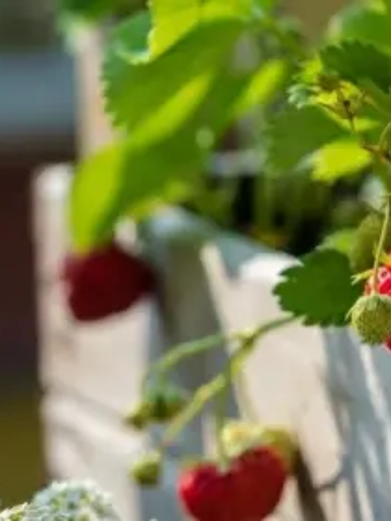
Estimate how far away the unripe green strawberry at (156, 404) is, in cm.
90.5
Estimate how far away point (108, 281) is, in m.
1.105
